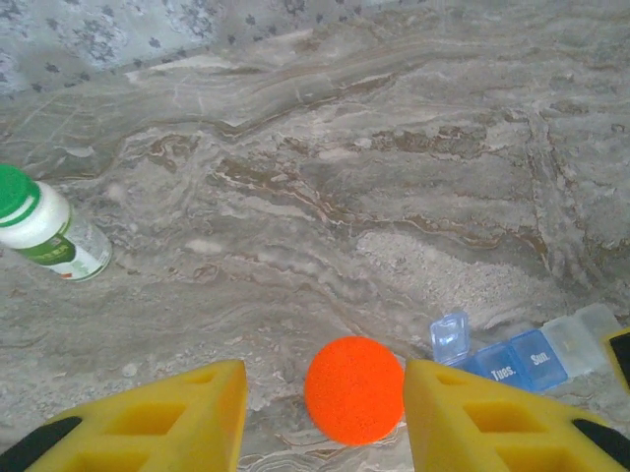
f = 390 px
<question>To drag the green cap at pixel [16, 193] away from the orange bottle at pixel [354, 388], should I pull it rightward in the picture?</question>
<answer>no</answer>
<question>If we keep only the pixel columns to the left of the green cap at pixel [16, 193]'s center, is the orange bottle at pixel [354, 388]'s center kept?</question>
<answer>no</answer>
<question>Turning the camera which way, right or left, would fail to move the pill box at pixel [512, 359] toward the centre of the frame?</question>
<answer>left</answer>
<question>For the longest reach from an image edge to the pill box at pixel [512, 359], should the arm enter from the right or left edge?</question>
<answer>left</answer>
